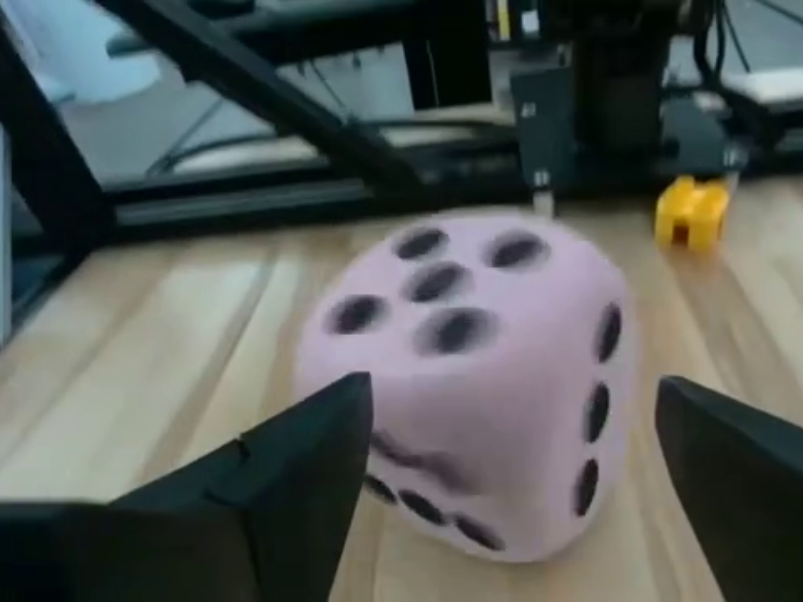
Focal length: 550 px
Compute the up-down displacement of the pink die at <477, 310> from the gripper's pointing axis in the gripper frame. Tell me briefly.
Answer: Should be 9mm up.
Which horizontal and vertical shift centers the end effector on the small yellow block at <693, 201>? Answer in a sentence.
Answer: 106mm to the right and 6mm up should do it.
How far is the pink die at <477, 310> displaced sideways from the gripper fingers? Answer in a sentence.
Answer: My estimate is 8mm to the left.
